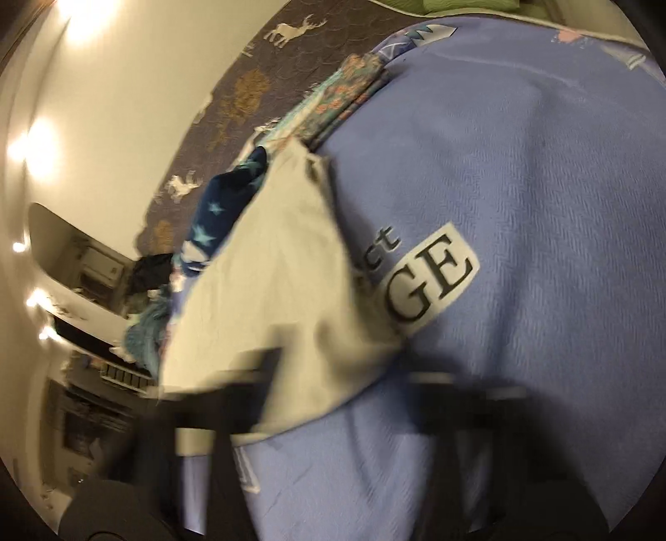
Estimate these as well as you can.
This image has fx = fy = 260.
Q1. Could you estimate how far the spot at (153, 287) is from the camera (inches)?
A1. The camera depth at the spot at (153, 287) is 45.4 inches.

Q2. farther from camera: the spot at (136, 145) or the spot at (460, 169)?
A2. Comparing the spot at (136, 145) with the spot at (460, 169), the object at greater depth is the spot at (136, 145).

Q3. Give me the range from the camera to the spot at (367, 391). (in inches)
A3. Seen from the camera, the spot at (367, 391) lies at a depth of 4.3 inches.

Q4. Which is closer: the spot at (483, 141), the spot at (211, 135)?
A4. Of the spot at (483, 141) and the spot at (211, 135), the lower depth value goes to the spot at (483, 141).

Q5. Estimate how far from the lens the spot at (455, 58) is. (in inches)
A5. In camera coordinates, the spot at (455, 58) has a depth of 7.5 inches.

